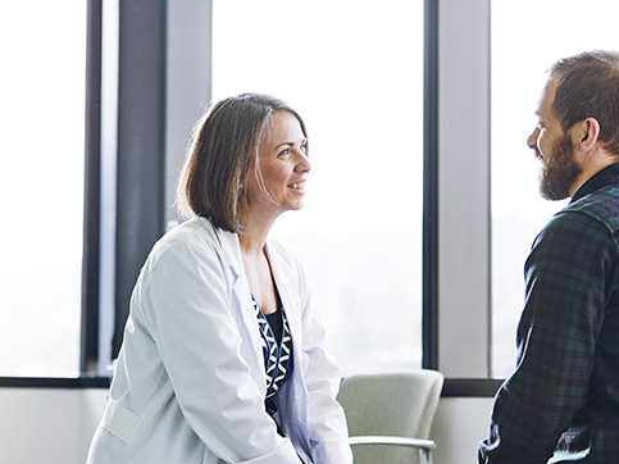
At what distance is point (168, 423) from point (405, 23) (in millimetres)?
2128

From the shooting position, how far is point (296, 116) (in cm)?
247

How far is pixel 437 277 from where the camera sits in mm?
3864

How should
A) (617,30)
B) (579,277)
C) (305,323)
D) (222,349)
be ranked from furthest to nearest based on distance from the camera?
(617,30) → (305,323) → (222,349) → (579,277)

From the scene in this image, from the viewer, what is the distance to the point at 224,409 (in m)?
2.15

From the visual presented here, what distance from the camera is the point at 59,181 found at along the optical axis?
158 inches

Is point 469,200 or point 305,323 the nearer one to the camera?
point 305,323

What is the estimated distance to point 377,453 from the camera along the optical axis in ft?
11.6

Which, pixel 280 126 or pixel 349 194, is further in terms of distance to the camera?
pixel 349 194

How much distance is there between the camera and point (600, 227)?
1.81 m

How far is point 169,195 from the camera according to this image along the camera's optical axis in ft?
13.4

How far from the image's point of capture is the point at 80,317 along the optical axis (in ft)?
13.0

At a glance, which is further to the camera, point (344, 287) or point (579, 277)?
point (344, 287)

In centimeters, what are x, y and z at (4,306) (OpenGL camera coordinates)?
(-100, -24, -399)

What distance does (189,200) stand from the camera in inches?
94.9

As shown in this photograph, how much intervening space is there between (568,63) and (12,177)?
2.46 metres

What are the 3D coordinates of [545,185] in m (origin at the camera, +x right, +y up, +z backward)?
(0.40, 0.08, -2.05)

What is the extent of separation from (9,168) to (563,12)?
186 cm

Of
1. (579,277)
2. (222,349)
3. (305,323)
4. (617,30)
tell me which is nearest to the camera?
(579,277)

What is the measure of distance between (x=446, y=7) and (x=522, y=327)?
2193 millimetres

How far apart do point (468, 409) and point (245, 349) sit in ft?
5.14

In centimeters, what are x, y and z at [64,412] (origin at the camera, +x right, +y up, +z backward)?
(-77, -57, -385)

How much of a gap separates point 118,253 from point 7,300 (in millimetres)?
395
